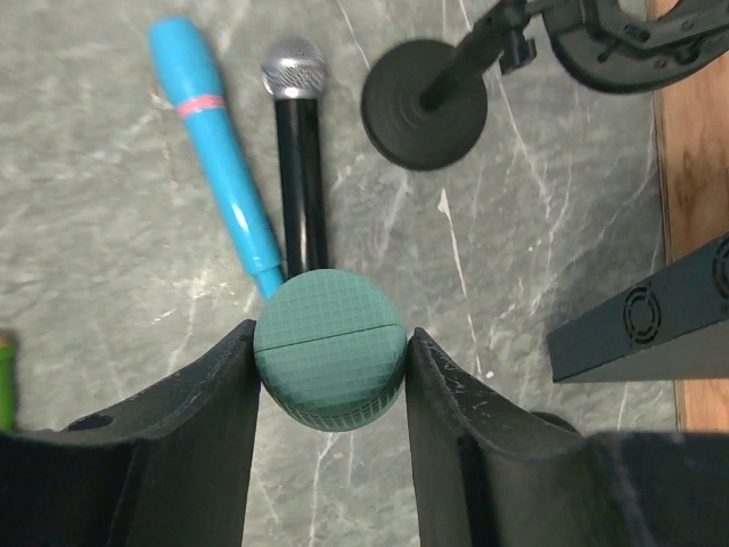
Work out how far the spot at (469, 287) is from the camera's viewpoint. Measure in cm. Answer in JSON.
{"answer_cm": 44.7}
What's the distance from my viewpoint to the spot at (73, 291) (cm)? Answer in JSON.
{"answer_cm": 40.3}
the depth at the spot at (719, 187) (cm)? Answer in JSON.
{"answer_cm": 45.6}
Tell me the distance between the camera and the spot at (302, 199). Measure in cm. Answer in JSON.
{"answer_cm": 38.6}
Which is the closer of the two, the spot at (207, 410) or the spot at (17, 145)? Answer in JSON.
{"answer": "spot at (207, 410)"}
